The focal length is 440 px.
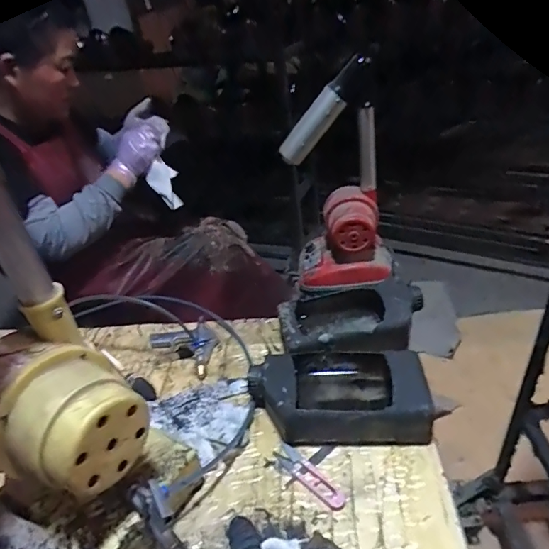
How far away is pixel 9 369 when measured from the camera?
1.255 feet

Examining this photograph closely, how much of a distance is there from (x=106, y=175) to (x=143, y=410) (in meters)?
0.68

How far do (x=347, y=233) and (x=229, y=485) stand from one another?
1.935 feet

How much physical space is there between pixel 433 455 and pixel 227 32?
1.21 m

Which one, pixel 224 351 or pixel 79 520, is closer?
pixel 79 520

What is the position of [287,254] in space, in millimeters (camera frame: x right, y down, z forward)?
(47, -72, 1582)

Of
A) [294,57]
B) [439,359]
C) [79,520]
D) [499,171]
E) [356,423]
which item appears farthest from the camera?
[499,171]

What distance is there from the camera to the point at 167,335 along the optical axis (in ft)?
2.39

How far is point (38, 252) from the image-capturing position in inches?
35.96

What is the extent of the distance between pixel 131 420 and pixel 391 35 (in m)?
1.27

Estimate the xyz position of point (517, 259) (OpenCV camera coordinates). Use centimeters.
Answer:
(85.3, -5.1, 155.1)

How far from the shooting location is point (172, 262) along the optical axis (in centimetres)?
105.2

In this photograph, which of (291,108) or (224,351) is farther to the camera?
(291,108)

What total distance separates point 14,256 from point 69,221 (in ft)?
0.45

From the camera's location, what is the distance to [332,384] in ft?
1.99

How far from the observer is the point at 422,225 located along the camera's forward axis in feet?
5.50

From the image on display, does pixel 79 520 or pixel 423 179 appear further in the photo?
pixel 423 179

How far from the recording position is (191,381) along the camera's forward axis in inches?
25.44

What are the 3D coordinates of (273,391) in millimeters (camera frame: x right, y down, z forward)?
(-1, 146, 552)

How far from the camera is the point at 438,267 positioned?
5.481 ft

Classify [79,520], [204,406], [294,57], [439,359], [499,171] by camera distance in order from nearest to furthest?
1. [79,520]
2. [204,406]
3. [439,359]
4. [294,57]
5. [499,171]

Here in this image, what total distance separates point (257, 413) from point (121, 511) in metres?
0.20

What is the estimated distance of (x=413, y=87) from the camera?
146.1cm
